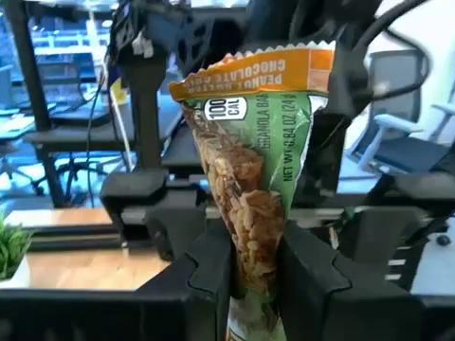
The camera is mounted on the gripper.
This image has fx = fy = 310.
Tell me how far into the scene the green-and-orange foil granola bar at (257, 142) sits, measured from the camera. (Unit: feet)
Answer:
0.3 feet.
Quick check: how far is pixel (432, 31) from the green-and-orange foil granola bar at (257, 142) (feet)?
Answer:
10.1 feet.
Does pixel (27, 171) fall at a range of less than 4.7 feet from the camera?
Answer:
No.
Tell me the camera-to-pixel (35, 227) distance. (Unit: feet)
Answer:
2.2 feet.
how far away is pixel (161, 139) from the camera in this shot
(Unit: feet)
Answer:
1.8 feet.
